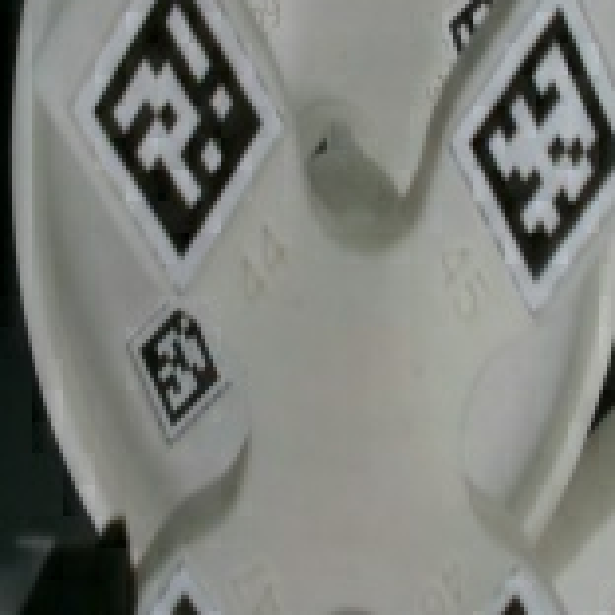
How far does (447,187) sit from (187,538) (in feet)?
0.20

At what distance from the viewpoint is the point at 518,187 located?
0.11 meters

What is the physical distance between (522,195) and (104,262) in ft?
0.51

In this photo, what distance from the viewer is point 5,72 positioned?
0.706 feet

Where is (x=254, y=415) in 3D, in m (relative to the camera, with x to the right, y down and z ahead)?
(-0.010, 0.011, 0.116)

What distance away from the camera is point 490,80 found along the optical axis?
0.348ft

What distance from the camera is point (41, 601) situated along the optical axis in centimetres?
7.3

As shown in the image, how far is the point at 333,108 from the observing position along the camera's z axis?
0.693 ft

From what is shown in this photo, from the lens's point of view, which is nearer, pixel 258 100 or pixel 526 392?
pixel 258 100

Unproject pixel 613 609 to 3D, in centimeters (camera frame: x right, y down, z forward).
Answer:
(10.9, 6.1, 21.9)

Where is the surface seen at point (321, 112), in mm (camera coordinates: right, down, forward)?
(5, -37, 211)

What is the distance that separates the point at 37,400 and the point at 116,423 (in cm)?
3.2

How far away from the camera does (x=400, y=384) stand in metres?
0.12

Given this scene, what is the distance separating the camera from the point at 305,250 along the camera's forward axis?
4.37 inches

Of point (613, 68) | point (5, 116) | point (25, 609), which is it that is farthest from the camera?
point (5, 116)

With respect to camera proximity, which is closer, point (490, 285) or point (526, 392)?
point (490, 285)

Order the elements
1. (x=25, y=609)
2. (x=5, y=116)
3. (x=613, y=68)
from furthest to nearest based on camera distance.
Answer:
(x=5, y=116)
(x=613, y=68)
(x=25, y=609)

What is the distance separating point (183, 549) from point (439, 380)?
5.2cm

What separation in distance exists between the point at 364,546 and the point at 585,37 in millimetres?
66

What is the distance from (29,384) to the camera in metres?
0.23

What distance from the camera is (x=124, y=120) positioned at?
10.8 centimetres

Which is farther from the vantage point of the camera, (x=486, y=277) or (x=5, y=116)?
(x=5, y=116)
